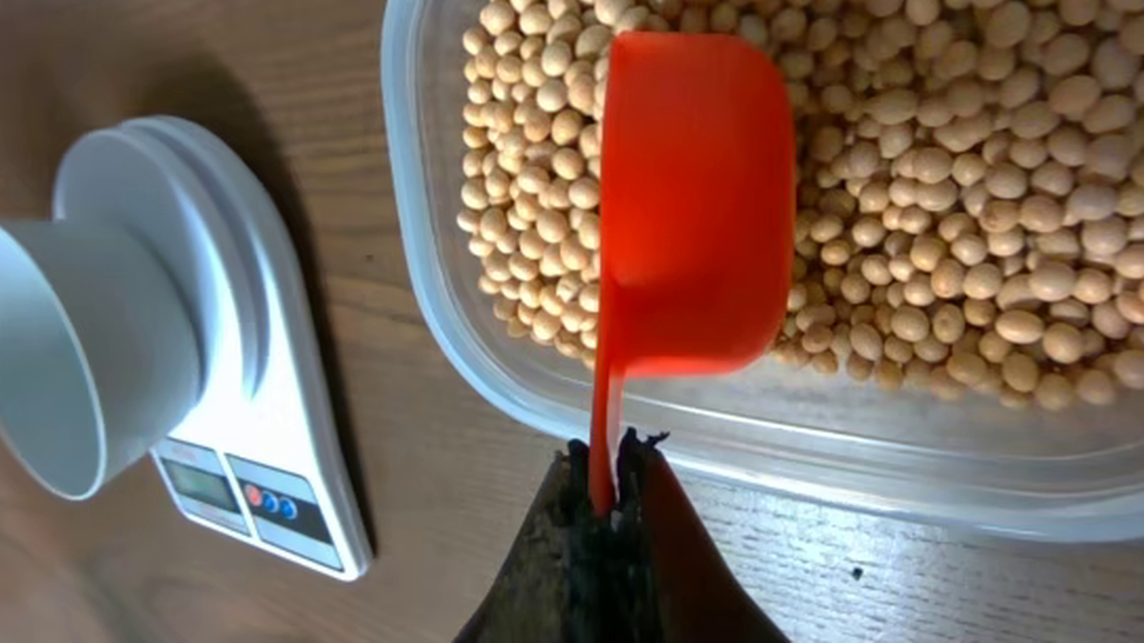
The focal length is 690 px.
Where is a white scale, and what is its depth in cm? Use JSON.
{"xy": [152, 178], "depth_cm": 27.0}
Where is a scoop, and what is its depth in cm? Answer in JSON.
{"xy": [700, 133], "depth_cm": 10.4}
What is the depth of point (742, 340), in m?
0.103
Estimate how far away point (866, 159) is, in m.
0.123
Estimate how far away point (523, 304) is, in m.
0.161
